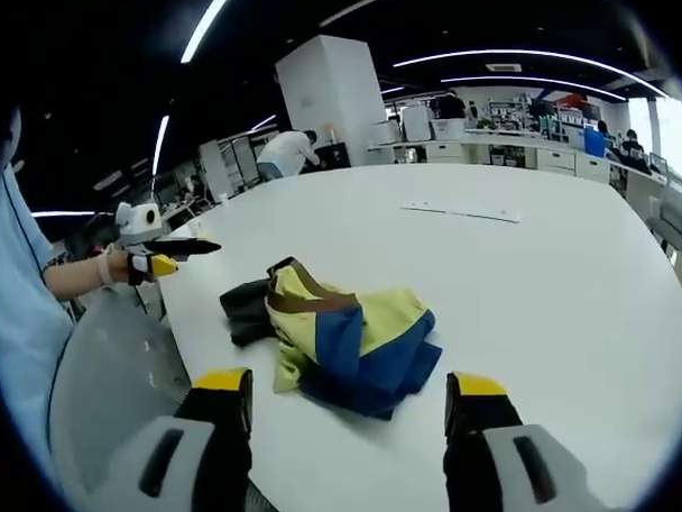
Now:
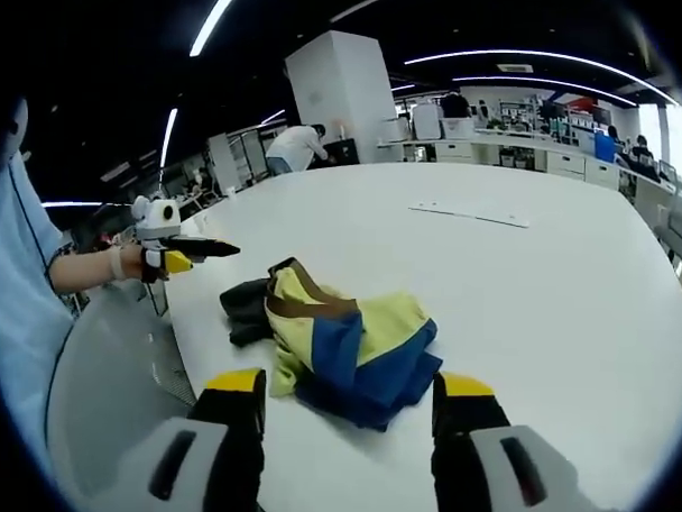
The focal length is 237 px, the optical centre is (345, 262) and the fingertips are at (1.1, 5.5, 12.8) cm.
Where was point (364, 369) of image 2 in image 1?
[366, 359]
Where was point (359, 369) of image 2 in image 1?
[362, 359]
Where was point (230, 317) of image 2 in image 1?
[230, 318]
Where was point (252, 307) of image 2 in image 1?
[252, 306]
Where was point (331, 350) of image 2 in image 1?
[334, 343]
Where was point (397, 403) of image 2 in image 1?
[401, 390]
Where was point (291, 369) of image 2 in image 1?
[294, 364]
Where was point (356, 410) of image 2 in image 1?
[361, 398]
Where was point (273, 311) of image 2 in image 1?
[274, 308]
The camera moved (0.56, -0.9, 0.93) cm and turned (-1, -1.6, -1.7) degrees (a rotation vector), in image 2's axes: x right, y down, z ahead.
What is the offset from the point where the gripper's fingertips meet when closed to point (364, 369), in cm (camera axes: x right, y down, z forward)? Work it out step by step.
Match in image 1: (366, 359)
Lens distortion: too large to triangulate
Estimated depth ~ 18.4 cm
Right of the camera ~ 1.5 cm
Down from the camera ~ 8.9 cm
Offset = (right, down, depth) - fingertips = (1.5, 8.9, 18.4) - (1.1, 5.5, 12.8) = (0.4, 3.4, 5.6) cm
Between the fingers? no
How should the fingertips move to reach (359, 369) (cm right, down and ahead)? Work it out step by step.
Match in image 1: (362, 359)
Lens distortion: too large to triangulate
Estimated depth ~ 18.4 cm
Right of the camera ~ 1.2 cm
Down from the camera ~ 9.0 cm
Offset = (right, down, depth) - fingertips = (1.2, 9.0, 18.4) - (1.1, 5.5, 12.8) = (0.1, 3.5, 5.6) cm
Between the fingers? no
